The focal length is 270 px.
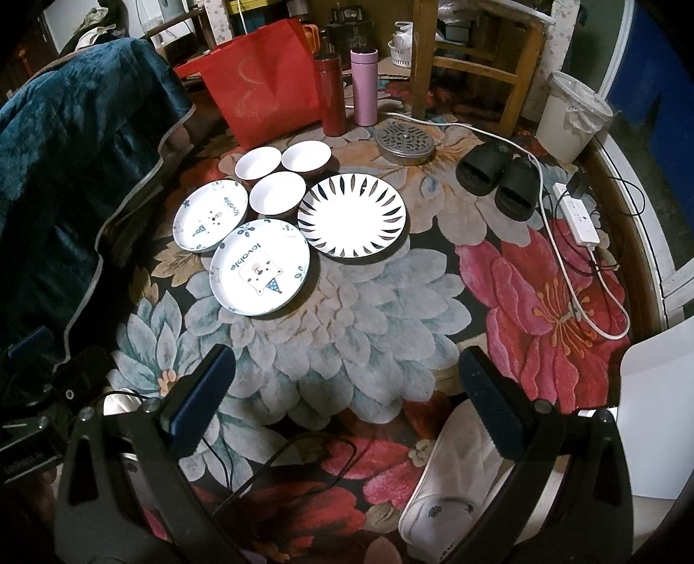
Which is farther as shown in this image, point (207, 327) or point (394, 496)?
point (207, 327)

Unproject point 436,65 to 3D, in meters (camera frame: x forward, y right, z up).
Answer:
(0.468, 0.228, 0.515)

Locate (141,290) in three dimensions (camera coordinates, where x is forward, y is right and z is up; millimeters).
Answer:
(469, -446, -31)

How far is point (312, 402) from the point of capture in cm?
37.0

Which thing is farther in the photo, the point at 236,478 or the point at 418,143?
the point at 418,143

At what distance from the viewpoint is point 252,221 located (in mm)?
521

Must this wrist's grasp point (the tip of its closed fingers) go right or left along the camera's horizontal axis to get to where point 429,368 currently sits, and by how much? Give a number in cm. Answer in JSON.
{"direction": "right", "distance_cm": 13.2}

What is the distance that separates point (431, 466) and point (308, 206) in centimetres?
49.4

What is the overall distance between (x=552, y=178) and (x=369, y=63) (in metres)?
0.567

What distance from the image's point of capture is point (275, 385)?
384 millimetres

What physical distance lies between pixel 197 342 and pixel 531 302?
24.23 inches

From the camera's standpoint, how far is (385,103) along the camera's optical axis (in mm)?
679

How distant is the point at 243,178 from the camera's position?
1.678 feet

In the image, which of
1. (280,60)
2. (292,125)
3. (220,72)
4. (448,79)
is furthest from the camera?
(448,79)

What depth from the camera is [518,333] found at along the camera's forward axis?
1.261 feet

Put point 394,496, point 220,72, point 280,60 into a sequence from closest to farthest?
point 394,496
point 220,72
point 280,60

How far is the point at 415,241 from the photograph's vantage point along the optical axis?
0.474 meters

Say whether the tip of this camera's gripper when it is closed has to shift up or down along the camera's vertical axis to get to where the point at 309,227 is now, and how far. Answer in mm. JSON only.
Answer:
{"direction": "up", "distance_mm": 127}

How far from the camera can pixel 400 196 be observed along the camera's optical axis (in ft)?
1.577

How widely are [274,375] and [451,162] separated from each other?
58.9cm

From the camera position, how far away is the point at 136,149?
1.212ft

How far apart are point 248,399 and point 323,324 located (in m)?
0.174

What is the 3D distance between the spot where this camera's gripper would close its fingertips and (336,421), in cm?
28.7

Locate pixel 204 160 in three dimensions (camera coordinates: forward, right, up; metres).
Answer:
(0.629, -0.388, 0.329)

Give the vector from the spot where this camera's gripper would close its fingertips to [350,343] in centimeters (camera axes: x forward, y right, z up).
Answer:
(27.6, 1.1, -6.7)

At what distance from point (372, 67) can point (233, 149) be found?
42.6 cm

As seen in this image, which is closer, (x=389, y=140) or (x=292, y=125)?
(x=389, y=140)
